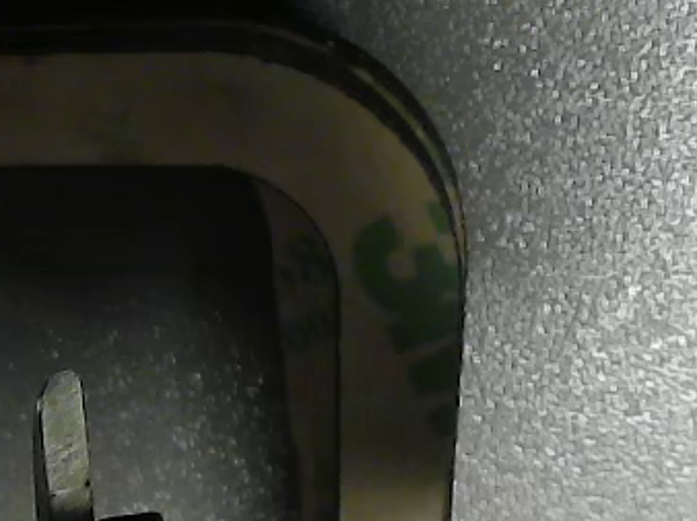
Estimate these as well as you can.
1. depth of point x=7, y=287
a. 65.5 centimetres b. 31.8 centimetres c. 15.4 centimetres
c
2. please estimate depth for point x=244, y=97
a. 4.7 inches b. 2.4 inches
a
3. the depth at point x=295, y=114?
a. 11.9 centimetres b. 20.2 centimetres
a
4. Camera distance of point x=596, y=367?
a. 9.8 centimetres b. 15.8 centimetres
b
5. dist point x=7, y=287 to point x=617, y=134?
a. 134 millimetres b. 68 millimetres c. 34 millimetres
b
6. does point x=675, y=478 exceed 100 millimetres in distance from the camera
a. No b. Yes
b
